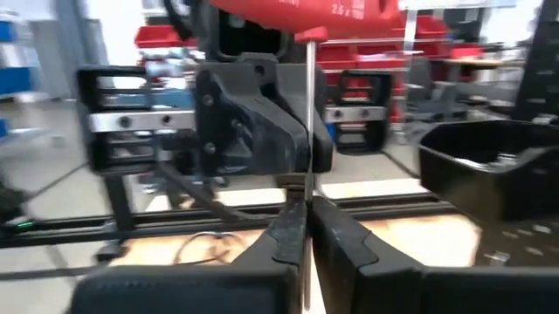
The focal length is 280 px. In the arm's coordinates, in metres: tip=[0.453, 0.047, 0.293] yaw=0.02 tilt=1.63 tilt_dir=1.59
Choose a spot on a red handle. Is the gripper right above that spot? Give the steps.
Red handle: at (306, 17)
Going straight down, the gripper lands at: (307, 206)
Offset right in the image ≈ 0.002 m
Offset up in the image ≈ 0.001 m
Image right, in the arm's axes = (cos(yaw), sin(yaw)) = (cos(0.02), sin(0.02)) = (1.000, 0.020)
Image up, in the arm's axes = (-sin(yaw), cos(yaw)) = (-0.020, 1.000)
Move = offset right × image right + offset up × image up = 0.002 × (1.000, 0.020) + 0.001 × (-0.020, 1.000) = (0.002, 0.001) m
Target = tip + move = (0.453, 0.047) + (0.002, 0.001) = (0.455, 0.048) m
Length of the move = √(0.002² + 0.001²) = 0.002 m
Lined up (within 0.02 m)? 0.002 < 0.02, so yes
